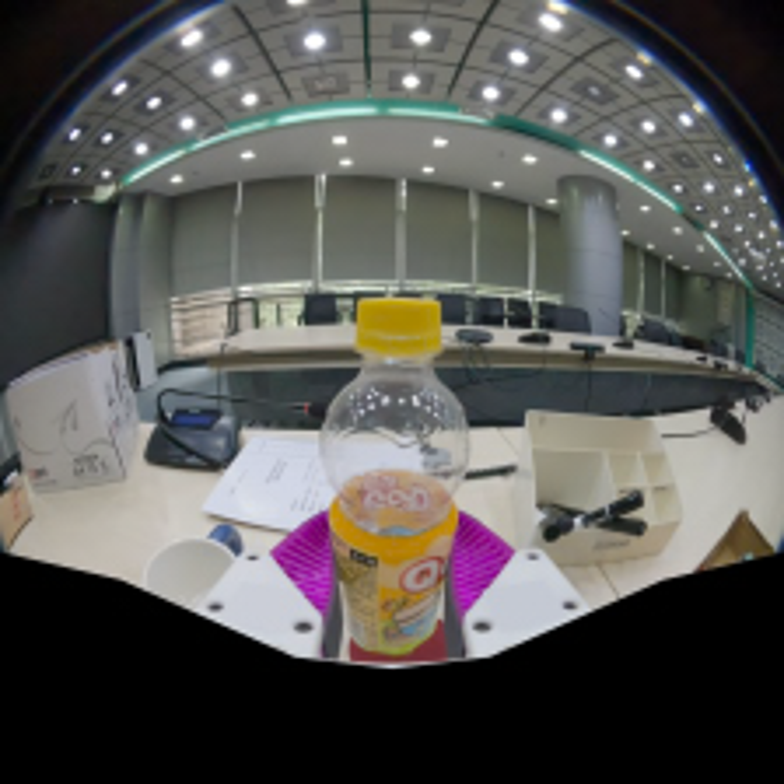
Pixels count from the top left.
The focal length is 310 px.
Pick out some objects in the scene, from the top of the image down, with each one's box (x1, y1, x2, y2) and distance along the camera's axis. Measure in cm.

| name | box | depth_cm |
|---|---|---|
| black office chair | [438, 294, 466, 326] | 474.7 |
| black office chair | [301, 294, 340, 326] | 438.7 |
| black office chair | [476, 298, 504, 326] | 511.7 |
| black office chair | [508, 298, 532, 329] | 538.8 |
| black office chair | [228, 298, 259, 336] | 447.4 |
| black office chair | [539, 301, 556, 329] | 553.5 |
| black office chair | [553, 304, 592, 336] | 287.6 |
| white storage box | [518, 410, 682, 567] | 31.5 |
| white paper sheet | [203, 438, 332, 532] | 39.0 |
| white paper cup | [144, 539, 234, 609] | 18.4 |

